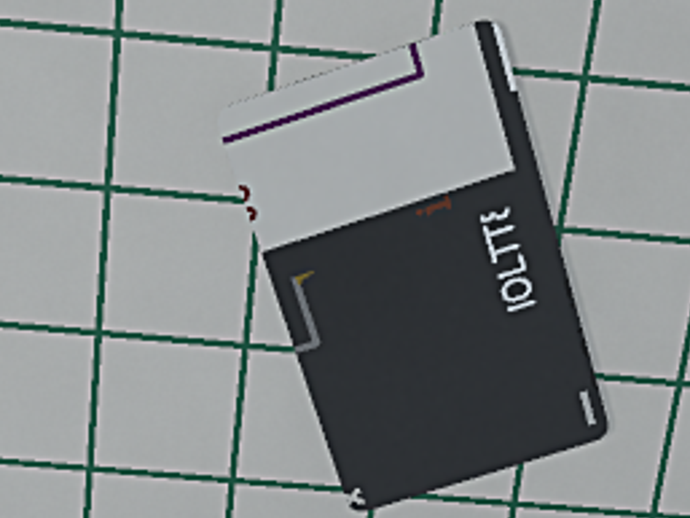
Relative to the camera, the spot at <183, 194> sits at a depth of 24 cm.
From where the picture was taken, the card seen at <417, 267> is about 25 cm away.
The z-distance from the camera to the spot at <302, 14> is 24 cm.
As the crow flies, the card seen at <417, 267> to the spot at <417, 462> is 4 cm.
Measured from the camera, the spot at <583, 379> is 26 cm away.
